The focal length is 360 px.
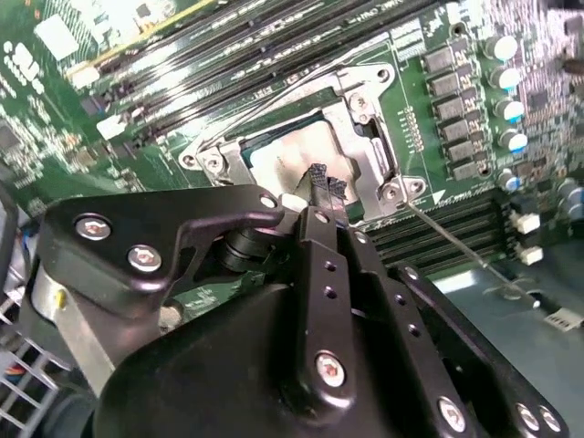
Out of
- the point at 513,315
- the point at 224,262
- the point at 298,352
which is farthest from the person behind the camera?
the point at 513,315

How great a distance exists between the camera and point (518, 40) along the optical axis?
14.1 centimetres

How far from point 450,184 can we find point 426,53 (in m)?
0.063

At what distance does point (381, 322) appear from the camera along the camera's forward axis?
0.284 ft

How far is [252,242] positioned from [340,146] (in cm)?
6.3

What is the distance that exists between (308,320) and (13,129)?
0.566 feet

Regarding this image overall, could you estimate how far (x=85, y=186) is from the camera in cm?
17.9

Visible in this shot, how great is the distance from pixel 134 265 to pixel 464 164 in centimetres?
14.7

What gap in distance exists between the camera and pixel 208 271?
0.341 feet

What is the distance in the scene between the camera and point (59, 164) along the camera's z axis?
0.174 meters

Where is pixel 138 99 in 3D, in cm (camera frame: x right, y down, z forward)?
(-6.4, -5.0, 15.2)

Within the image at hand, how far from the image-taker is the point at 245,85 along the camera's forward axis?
5.92 inches

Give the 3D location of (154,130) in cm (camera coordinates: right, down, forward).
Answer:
(-6.0, -3.8, 16.0)

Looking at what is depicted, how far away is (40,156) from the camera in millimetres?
172

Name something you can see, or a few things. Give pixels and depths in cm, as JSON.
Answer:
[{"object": "cpu cover", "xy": [367, 146], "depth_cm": 15.1}]

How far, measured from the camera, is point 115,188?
18.0 cm

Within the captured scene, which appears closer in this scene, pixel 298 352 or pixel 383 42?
pixel 298 352

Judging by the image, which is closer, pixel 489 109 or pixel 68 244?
pixel 68 244
